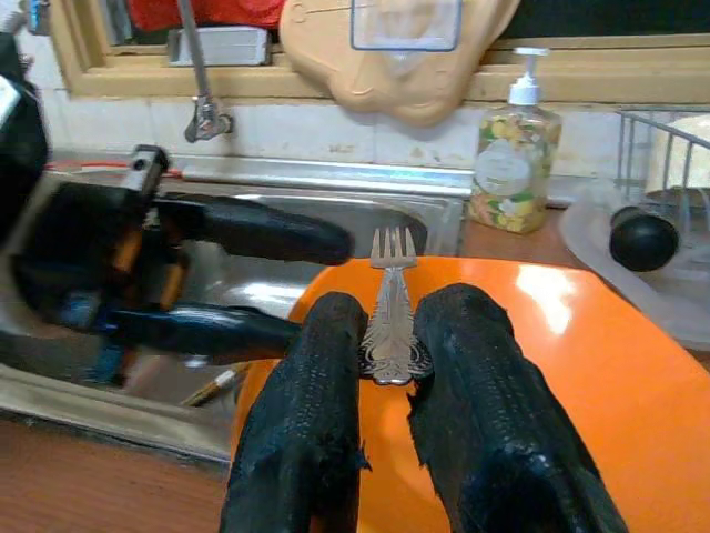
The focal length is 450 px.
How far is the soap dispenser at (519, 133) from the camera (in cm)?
43.3
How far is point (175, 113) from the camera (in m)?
0.705
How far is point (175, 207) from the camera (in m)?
0.176
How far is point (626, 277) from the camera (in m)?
0.350
